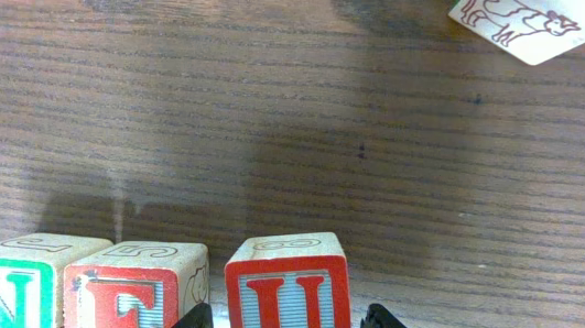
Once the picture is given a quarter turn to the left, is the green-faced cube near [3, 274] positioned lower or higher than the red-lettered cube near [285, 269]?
Lower.
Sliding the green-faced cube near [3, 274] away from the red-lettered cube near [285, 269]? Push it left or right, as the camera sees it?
Left.
